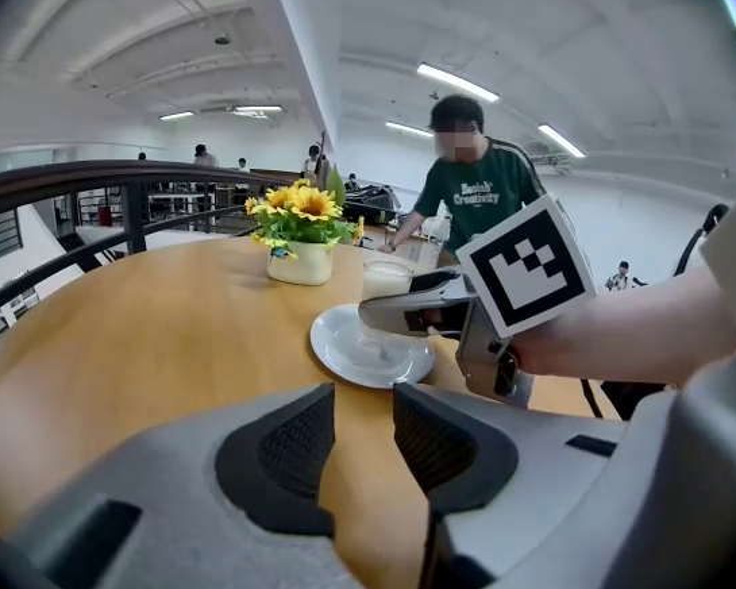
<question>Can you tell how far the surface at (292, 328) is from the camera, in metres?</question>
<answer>0.246 m</answer>
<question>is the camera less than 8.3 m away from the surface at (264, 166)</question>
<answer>yes</answer>
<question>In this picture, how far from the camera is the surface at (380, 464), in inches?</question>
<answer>4.9 in</answer>
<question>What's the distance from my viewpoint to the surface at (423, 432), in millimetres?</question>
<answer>84 mm</answer>
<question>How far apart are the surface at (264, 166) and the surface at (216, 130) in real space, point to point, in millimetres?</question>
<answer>1711 mm</answer>
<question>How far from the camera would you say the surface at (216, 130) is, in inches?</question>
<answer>145.4 in</answer>
